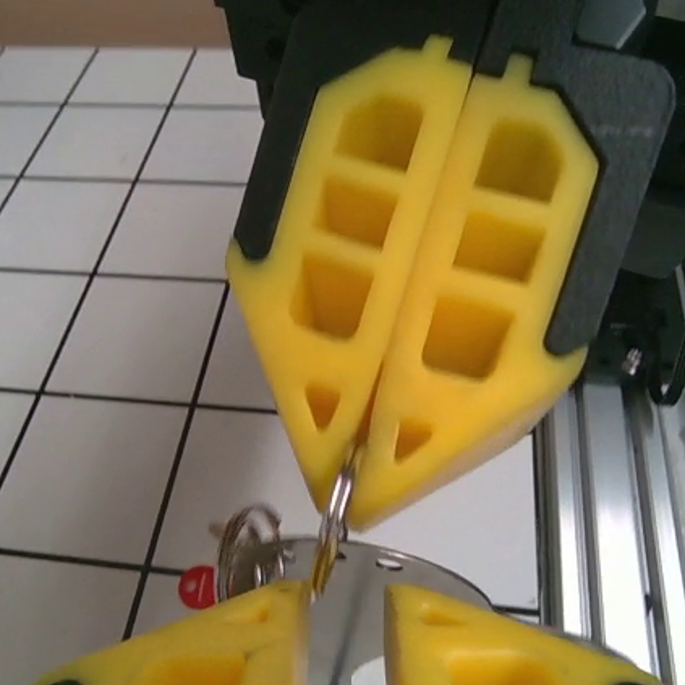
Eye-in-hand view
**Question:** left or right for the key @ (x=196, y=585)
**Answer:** left

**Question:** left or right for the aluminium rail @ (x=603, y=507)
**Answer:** right

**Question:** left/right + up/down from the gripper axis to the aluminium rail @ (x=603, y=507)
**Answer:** 14 cm right and 14 cm down

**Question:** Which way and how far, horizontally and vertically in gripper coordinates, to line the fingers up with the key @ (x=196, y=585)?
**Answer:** 7 cm left and 16 cm down

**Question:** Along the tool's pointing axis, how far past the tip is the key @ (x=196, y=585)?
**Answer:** 17 cm

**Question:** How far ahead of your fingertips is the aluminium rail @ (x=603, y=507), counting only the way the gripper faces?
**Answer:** 20 cm

